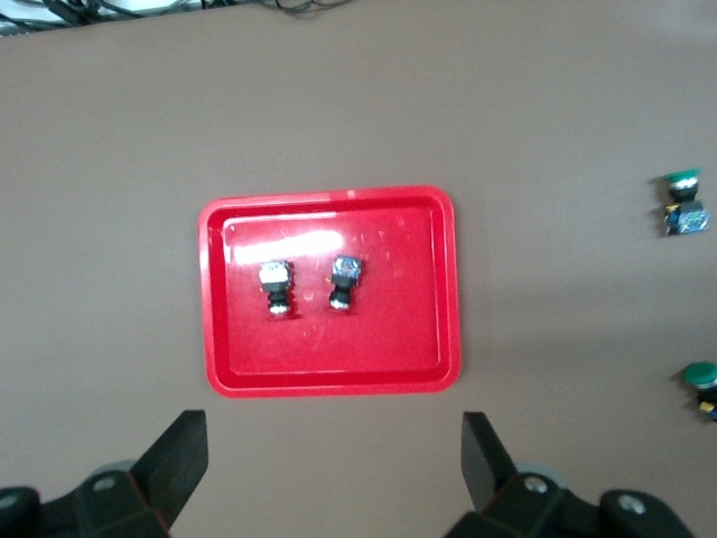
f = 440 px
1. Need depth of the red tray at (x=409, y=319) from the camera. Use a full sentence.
From the lens, the red tray at (x=409, y=319) is about 58.4 centimetres away.
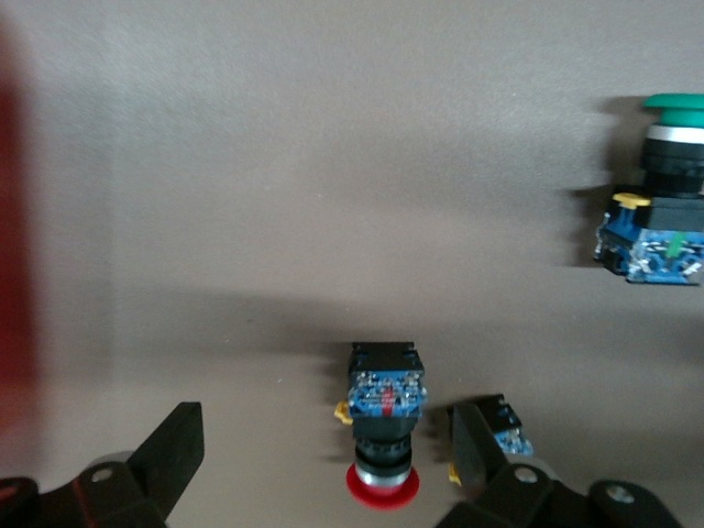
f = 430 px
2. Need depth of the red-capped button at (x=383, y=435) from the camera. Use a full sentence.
From the lens, the red-capped button at (x=383, y=435) is about 20.5 centimetres away.
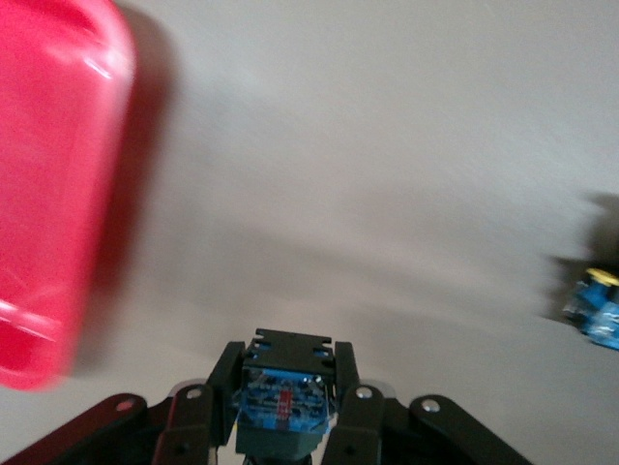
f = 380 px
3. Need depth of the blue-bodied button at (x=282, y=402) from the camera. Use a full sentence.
From the lens, the blue-bodied button at (x=282, y=402) is about 13.3 centimetres away.
